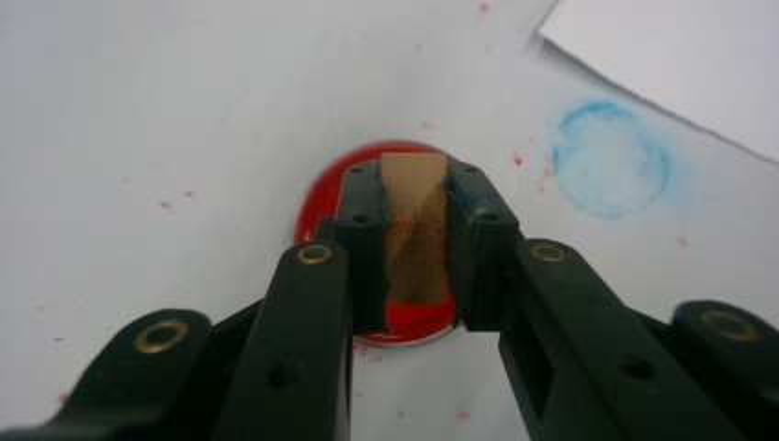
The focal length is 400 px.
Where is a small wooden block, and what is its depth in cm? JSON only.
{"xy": [412, 169], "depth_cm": 10.4}
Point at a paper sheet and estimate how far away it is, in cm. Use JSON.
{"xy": [688, 50], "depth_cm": 16.5}
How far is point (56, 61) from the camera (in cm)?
19.5
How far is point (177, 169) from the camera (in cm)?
18.0
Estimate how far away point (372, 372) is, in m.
0.159
